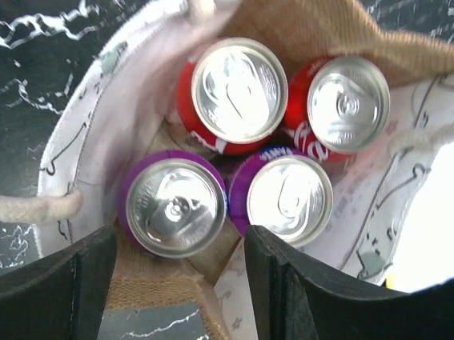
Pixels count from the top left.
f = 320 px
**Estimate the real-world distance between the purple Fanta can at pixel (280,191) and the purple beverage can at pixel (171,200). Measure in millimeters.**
62 millimeters

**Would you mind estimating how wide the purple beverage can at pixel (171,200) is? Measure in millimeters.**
59 millimeters

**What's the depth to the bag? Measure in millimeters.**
166 millimeters

